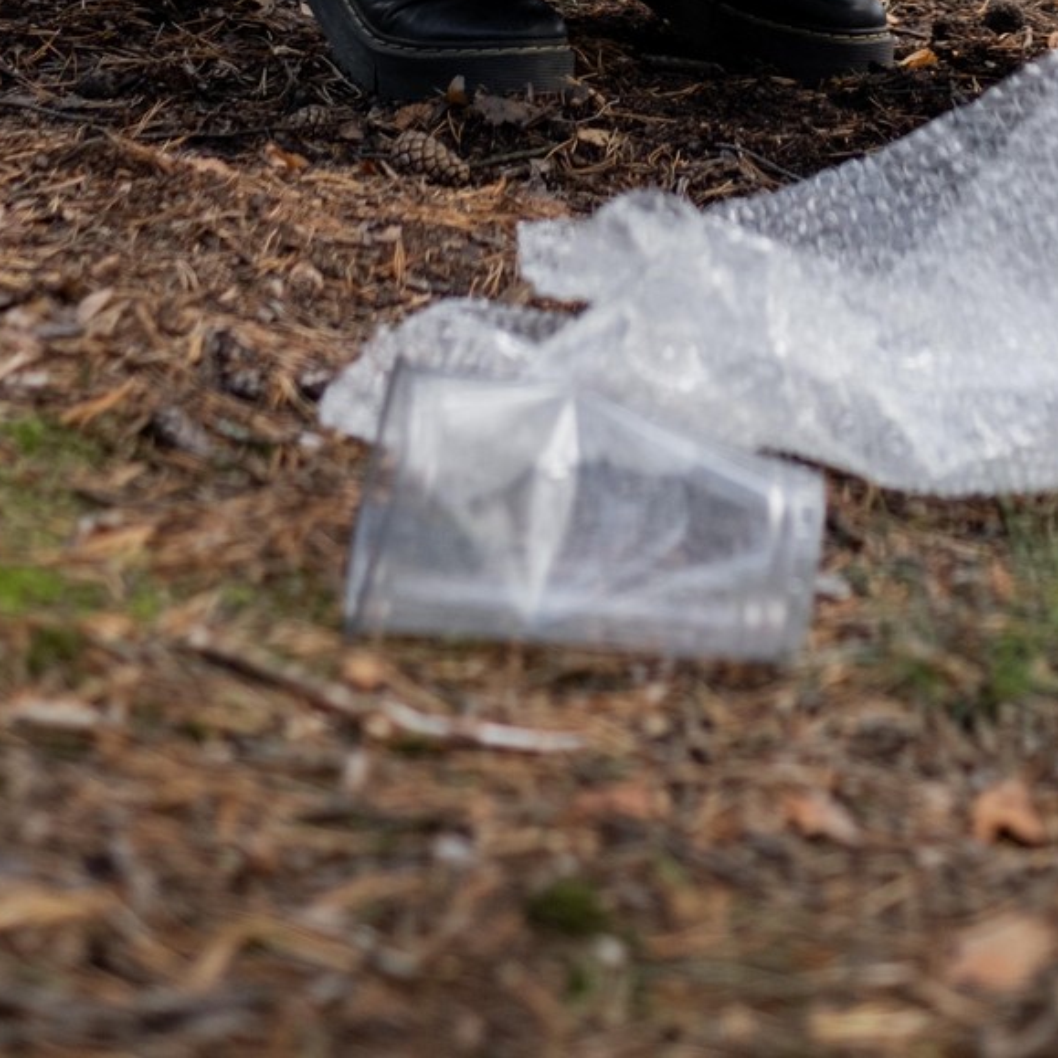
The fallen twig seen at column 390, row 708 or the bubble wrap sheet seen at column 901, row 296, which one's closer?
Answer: The fallen twig is closest.
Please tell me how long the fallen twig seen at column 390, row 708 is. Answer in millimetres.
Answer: Around 96 mm long.
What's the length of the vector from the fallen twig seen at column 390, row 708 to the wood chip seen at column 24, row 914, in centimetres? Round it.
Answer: I'd say 11 cm.
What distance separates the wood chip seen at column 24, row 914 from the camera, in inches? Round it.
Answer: I'd say 20 in.
